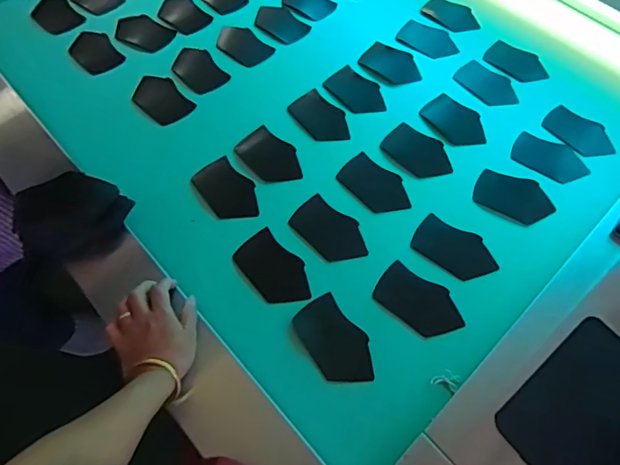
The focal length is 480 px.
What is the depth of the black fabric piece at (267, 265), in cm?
71.0
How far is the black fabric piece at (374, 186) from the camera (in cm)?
80.2
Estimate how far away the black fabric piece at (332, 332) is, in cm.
65.6
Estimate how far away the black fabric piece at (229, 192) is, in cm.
77.9
